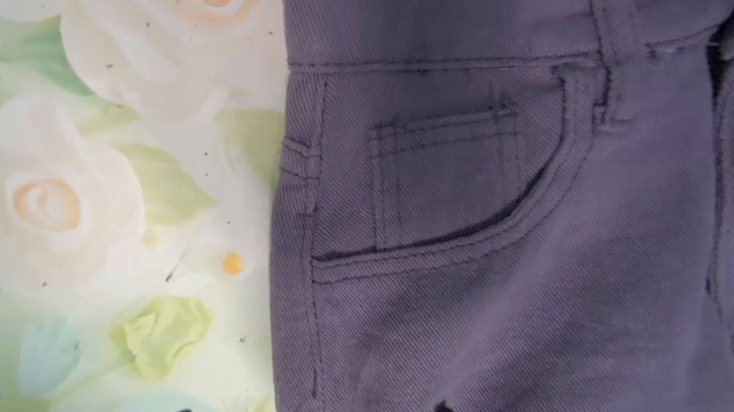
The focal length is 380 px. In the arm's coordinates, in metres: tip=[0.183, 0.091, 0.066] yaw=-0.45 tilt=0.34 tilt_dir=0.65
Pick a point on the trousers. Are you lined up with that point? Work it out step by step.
Trousers: pixel (569, 206)
Going straight down, the gripper lands at: (294, 302)
Offset right in the image ≈ 0.111 m
Offset up in the image ≈ 0.034 m
Image right, in the arm's axes = (cos(yaw), sin(yaw)) = (cos(-0.45), sin(-0.45)) = (0.900, -0.435)
Image up, in the arm's axes = (-sin(yaw), cos(yaw)) = (0.435, 0.900)
Move = offset right × image right + offset up × image up = 0.111 × (0.900, -0.435) + 0.034 × (0.435, 0.900) = (0.115, -0.018) m
New position = tip + move = (0.183, 0.091) + (0.115, -0.018) = (0.298, 0.073) m
Distance to move = √(0.115² + (-0.018)²) = 0.116 m
Lined up (within 0.02 m)? 0.116 ≥ 0.02, so no
